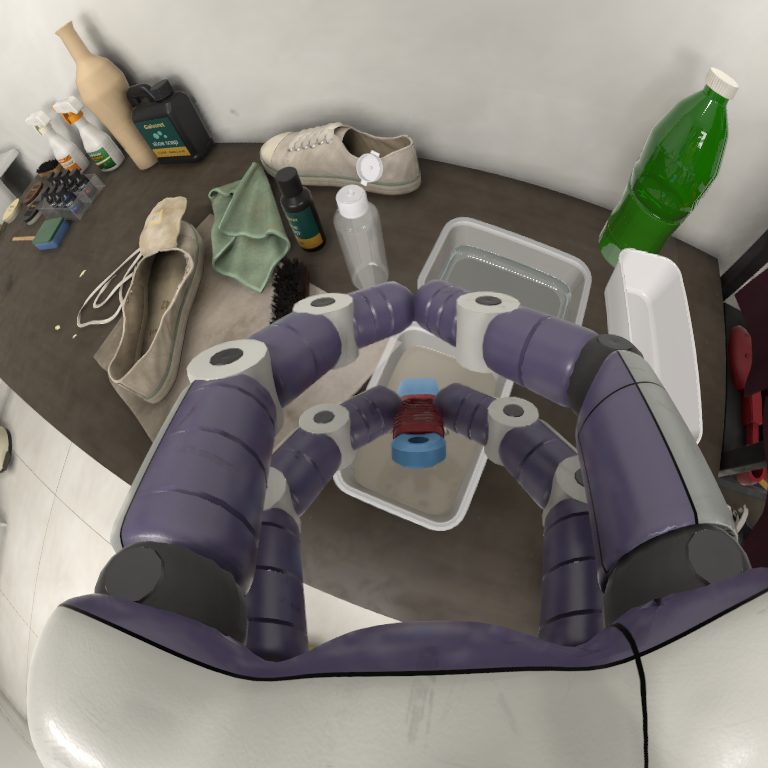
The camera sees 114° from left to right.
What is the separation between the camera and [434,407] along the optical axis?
0.20 metres

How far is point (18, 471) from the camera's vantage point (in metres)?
1.26

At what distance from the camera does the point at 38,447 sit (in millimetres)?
1287

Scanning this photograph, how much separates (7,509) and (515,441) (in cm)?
229.4

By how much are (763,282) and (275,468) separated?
48.2 centimetres

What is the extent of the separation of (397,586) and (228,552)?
1.124 ft

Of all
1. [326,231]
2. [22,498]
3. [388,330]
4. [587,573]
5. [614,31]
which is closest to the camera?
[587,573]

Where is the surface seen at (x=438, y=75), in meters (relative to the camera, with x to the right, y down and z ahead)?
(0.069, -0.392, 0.379)

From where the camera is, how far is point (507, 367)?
133 millimetres

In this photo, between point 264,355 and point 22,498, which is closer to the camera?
point 264,355

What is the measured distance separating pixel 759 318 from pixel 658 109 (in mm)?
265

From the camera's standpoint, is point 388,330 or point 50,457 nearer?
point 388,330

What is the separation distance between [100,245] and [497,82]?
71.5 centimetres

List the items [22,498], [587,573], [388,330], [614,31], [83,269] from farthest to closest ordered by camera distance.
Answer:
[22,498]
[83,269]
[614,31]
[388,330]
[587,573]

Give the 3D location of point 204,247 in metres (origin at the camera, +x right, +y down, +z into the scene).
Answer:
(-0.270, -0.205, 0.514)

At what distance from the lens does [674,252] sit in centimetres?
44.0

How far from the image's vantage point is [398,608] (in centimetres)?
34.8

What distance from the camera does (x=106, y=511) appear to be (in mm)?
1168

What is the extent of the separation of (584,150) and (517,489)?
1.443 feet

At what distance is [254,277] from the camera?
480 millimetres

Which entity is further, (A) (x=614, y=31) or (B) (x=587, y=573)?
(A) (x=614, y=31)

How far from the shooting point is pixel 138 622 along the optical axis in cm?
3.9

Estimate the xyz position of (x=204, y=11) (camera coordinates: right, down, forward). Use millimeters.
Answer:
(-255, -530, 323)
